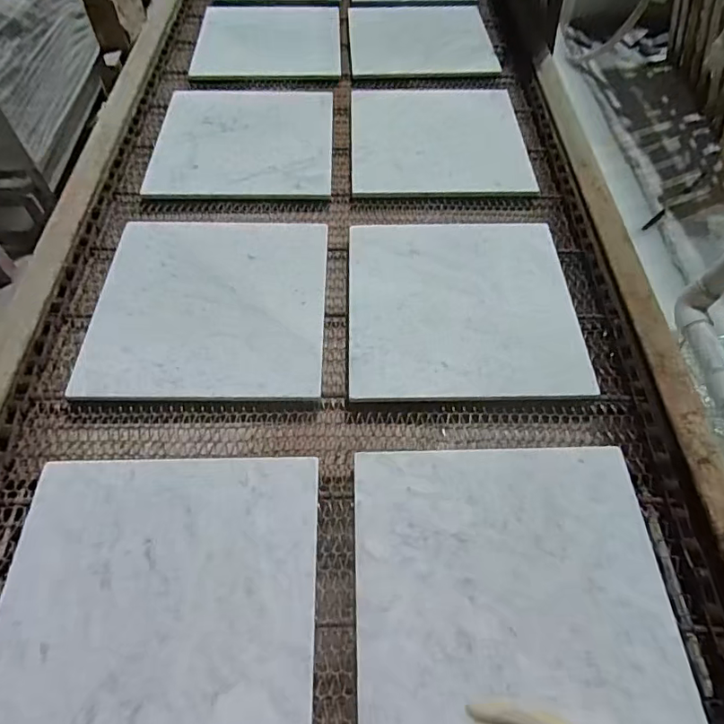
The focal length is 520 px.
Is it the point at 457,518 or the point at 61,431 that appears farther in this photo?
the point at 61,431

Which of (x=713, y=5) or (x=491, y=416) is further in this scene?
(x=713, y=5)

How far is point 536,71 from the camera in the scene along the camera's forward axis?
1.047 m

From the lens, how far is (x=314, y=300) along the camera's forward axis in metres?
0.702

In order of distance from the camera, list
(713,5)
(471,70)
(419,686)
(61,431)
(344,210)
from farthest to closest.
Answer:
(713,5), (471,70), (344,210), (61,431), (419,686)

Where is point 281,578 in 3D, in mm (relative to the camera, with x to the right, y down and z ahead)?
(-80, 213, 516)

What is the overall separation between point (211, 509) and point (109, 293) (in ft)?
1.113

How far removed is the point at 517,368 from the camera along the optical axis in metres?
0.646

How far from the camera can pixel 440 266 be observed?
2.408ft

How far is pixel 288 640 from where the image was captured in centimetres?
48.8

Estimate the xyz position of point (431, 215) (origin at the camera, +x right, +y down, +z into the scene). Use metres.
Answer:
(0.111, -0.232, 0.820)

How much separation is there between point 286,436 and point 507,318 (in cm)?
32.3

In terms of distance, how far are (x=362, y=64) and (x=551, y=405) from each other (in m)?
0.820

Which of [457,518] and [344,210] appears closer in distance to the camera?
[457,518]

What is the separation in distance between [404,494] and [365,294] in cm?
27.1

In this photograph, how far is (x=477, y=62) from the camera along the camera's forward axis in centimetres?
104.5

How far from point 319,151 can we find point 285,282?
30.1cm

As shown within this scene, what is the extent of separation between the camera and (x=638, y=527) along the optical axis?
53.6cm

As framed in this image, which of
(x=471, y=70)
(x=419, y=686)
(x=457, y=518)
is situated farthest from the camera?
(x=471, y=70)

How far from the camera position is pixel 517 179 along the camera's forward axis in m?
0.836

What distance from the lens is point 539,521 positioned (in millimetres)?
544

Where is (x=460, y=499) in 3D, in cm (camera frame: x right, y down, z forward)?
(10.6, 14.7, 56.0)

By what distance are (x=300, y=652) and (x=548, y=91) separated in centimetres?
103.7
